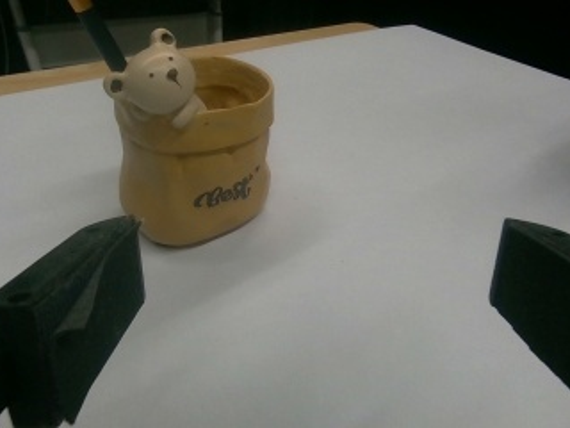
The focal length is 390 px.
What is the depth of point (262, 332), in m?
0.176
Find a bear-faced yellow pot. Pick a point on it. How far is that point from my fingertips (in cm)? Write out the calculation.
Where the fingertips would meet: at (313, 239), depth: about 11.4 cm
Bear-faced yellow pot: at (196, 150), depth: about 17.4 cm
Ahead = object depth - fingertip depth = 17.4 - 11.4 = 6.0 cm
Right of the fingertips: about -4.7 cm
Down from the fingertips: about -3.6 cm
Distance = sqrt(ahead^2 + right^2 + down^2) = sqrt(6.0^2 + (-4.7)^2 + (-3.6)^2) = 8.4 cm
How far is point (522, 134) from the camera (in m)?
0.353
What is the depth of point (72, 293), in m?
0.064
